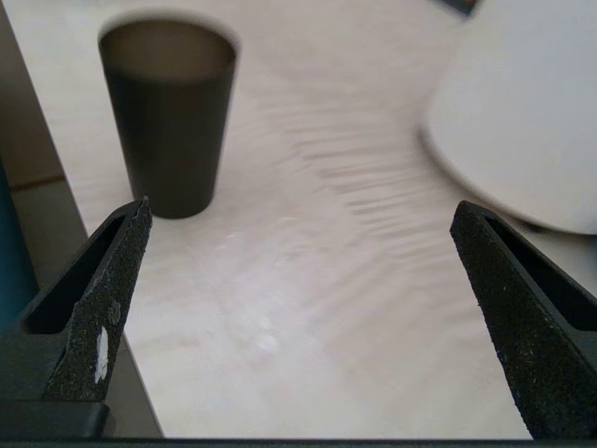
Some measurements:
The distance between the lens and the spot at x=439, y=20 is 66.4 centimetres.
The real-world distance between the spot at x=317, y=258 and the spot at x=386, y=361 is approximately 8.1 centimetres.
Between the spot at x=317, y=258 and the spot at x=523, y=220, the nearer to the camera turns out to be the spot at x=317, y=258.
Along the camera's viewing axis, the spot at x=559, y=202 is 32.2 centimetres out.
